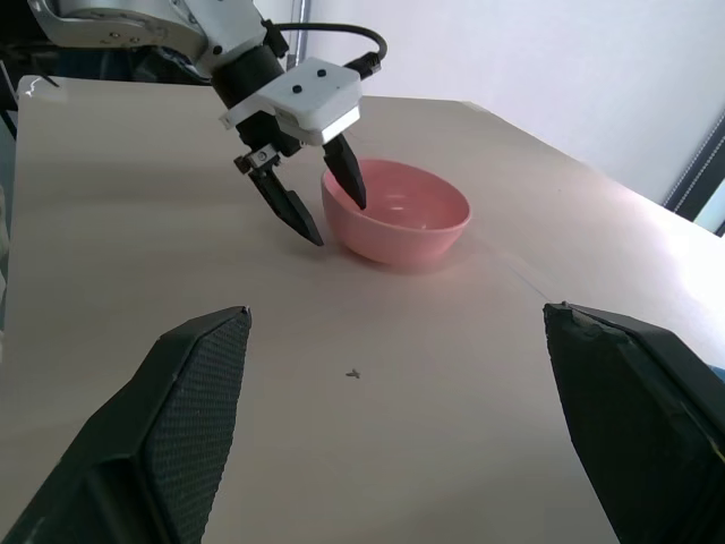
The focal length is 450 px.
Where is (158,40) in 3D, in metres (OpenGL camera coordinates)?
(-0.123, 0.144, -0.273)

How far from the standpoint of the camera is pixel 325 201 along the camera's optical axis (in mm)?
376

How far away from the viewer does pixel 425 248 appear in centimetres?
36.1

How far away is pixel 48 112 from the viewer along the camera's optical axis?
0.489 metres

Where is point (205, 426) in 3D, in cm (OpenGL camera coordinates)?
(-2.5, -2.6, -7.4)

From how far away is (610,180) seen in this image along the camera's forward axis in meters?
0.749

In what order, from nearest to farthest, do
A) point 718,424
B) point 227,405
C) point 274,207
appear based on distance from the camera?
point 718,424 → point 227,405 → point 274,207

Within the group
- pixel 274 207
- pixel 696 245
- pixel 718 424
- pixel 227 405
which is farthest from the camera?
pixel 696 245

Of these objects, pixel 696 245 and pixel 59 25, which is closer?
pixel 59 25

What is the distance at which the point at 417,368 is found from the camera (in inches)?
11.56

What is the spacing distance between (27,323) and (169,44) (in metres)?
0.192

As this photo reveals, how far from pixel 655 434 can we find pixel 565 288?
0.387m

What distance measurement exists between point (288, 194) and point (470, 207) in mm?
160

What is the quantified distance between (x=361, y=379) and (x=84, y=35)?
0.859 ft

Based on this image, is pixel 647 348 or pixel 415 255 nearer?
pixel 647 348

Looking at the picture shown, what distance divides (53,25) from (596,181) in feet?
2.397

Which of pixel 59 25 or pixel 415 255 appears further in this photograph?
pixel 415 255

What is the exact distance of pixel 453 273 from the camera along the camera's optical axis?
0.398 meters

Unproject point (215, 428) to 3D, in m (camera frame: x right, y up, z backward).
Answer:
(-0.025, -0.028, -0.079)

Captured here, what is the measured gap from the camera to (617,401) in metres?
0.072

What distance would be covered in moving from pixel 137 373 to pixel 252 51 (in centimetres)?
27.8

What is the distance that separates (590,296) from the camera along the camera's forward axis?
416mm

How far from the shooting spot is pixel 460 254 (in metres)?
0.427
